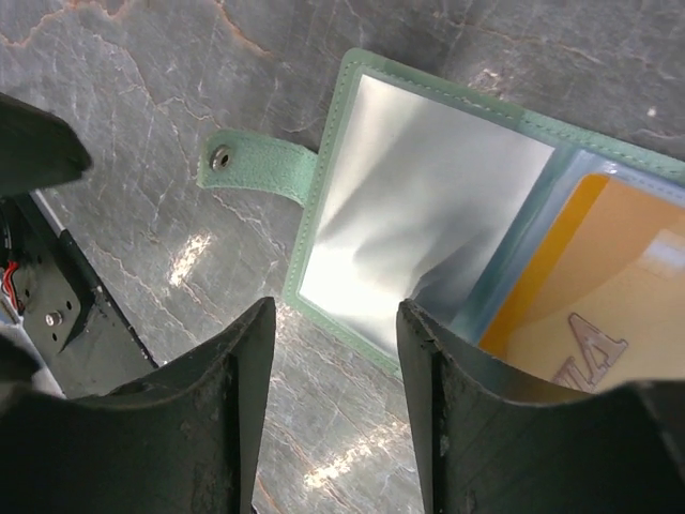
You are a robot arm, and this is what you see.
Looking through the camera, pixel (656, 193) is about 10.5 centimetres away.
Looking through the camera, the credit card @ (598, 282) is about 11.3 centimetres away.
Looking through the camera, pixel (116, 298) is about 26.0 centimetres away.
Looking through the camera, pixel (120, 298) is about 25.7 centimetres away.
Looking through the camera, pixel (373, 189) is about 15.0 centimetres away.
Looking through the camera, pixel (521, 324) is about 12.5 centimetres away.
